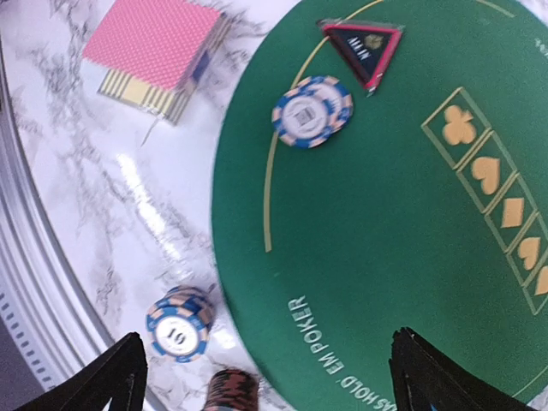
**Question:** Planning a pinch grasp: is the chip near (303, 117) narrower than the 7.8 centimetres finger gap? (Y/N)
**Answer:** Y

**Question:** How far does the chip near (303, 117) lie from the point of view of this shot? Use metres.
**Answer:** Approximately 0.182 metres

